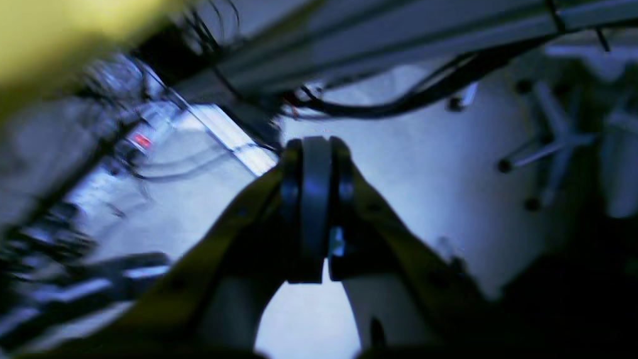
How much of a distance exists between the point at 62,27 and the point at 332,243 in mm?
163

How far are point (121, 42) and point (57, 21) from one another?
0.088 ft

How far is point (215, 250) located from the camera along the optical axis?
7.2 centimetres

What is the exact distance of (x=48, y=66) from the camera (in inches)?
6.18

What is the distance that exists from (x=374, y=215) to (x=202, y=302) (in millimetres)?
44

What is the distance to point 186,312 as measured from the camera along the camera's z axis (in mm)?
56

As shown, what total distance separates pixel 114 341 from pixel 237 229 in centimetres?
3.4

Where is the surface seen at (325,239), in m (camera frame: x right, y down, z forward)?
(0.002, 0.018, 0.101)

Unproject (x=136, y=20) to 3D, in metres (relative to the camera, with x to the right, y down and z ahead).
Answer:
(-0.093, -0.081, 0.170)

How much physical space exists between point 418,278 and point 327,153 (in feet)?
0.165

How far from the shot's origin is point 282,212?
97 millimetres

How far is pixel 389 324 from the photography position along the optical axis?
7.3cm

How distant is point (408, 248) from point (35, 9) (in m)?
0.187

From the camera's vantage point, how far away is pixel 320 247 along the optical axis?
0.101 metres

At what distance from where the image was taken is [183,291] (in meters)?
0.061

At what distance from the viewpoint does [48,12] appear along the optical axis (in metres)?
0.151

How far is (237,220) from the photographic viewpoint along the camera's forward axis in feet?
0.276

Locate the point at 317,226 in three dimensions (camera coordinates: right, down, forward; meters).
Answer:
(-0.001, 0.013, 0.098)
